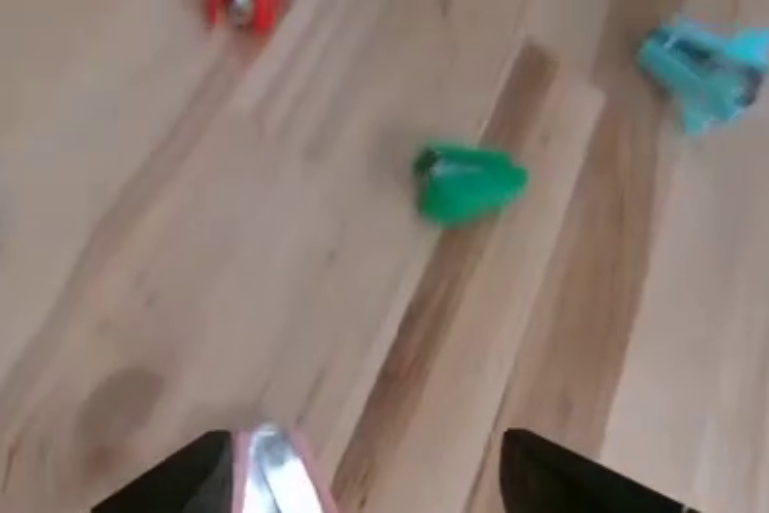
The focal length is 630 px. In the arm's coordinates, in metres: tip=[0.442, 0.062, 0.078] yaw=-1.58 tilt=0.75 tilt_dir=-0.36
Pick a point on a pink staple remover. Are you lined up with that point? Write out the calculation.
Pink staple remover: pixel (311, 506)
Spot straight below the gripper: (273, 495)
Error right in the image ~ 0.011 m
Error up in the image ~ -0.003 m
Image right, in the arm's axes = (cos(yaw), sin(yaw)) = (cos(-1.58), sin(-1.58)) = (-0.009, -1.000)
Image up, in the arm's axes = (-sin(yaw), cos(yaw)) = (1.000, -0.009)
Move = error right * image right + error up * image up = 0.011 * (-0.009, -1.000) + (-0.003) * (1.000, -0.009) = (-0.003, -0.011) m
Goal = tip + move = (0.442, 0.062) + (-0.003, -0.011) = (0.439, 0.051) m
Distance to move = sqrt((-0.003)**2 + (-0.011)**2) = 0.011 m
Lined up (within 0.02 m)? 0.011 < 0.02, so yes
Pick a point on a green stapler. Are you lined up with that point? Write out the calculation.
Green stapler: pixel (468, 181)
Spot straight below the gripper: (273, 495)
Error right in the image ~ 0.063 m
Error up in the image ~ 0.108 m
Image right, in the arm's axes = (cos(yaw), sin(yaw)) = (cos(-1.58), sin(-1.58)) = (-0.009, -1.000)
Image up, in the arm's axes = (-sin(yaw), cos(yaw)) = (1.000, -0.009)
Move = error right * image right + error up * image up = 0.063 * (-0.009, -1.000) + 0.108 * (1.000, -0.009) = (0.107, -0.064) m
Goal = tip + move = (0.442, 0.062) + (0.107, -0.064) = (0.549, -0.002) m
Distance to move = sqrt(0.107**2 + (-0.064)**2) = 0.125 m
Lined up (within 0.02 m)? 0.125 >= 0.02, so no
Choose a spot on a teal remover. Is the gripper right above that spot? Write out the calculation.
Teal remover: pixel (703, 67)
Spot straight below the gripper: (273, 495)
Error right in the image ~ 0.186 m
Error up in the image ~ 0.191 m
Image right, in the arm's axes = (cos(yaw), sin(yaw)) = (cos(-1.58), sin(-1.58)) = (-0.009, -1.000)
Image up, in the arm's axes = (-sin(yaw), cos(yaw)) = (1.000, -0.009)
Move = error right * image right + error up * image up = 0.186 * (-0.009, -1.000) + 0.191 * (1.000, -0.009) = (0.189, -0.188) m
Goal = tip + move = (0.442, 0.062) + (0.189, -0.188) = (0.631, -0.126) m
Distance to move = sqrt(0.189**2 + (-0.188)**2) = 0.267 m
Lined up (within 0.02 m)? 0.267 >= 0.02, so no
